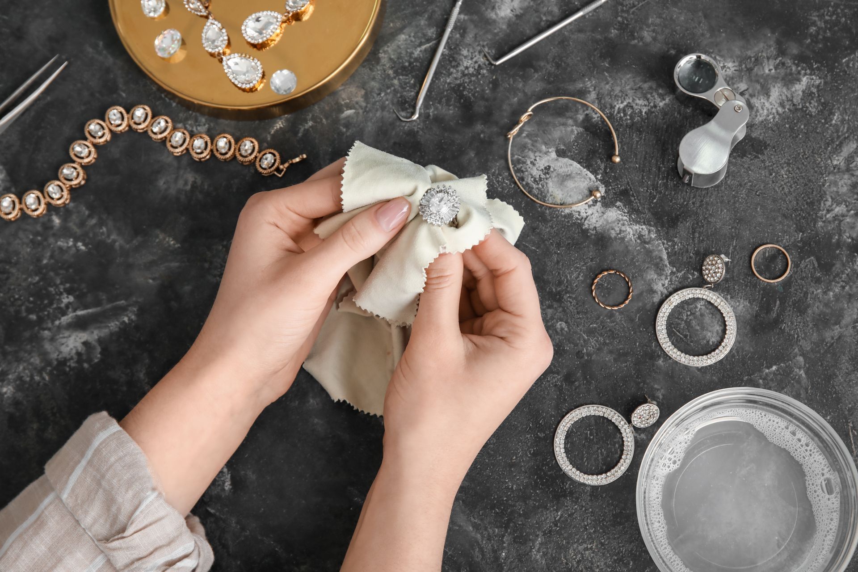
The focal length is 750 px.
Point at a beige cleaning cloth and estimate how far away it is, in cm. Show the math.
Location: (391, 270)
Opposite edges: (334, 399), (438, 167)
Span in the image = √((438 − 334)² + (399 − 167)²) = 254 px
True span ≈ 10.9 cm
Distance from the camera = focal length × true span / span in the image = 750 × 10.9 / 254 = 32.2 cm
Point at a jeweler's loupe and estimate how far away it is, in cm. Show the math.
Location: (718, 130)
Opposite edges: (708, 56), (709, 185)
Span in the image = √((709 − 708)² + (185 − 56)²) = 129 px
True span ≈ 6.2 cm
Distance from the camera = focal length × true span / span in the image = 750 × 6.2 / 129 = 36.0 cm
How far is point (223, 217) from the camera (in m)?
0.380
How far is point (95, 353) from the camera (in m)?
0.378
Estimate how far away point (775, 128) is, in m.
0.376
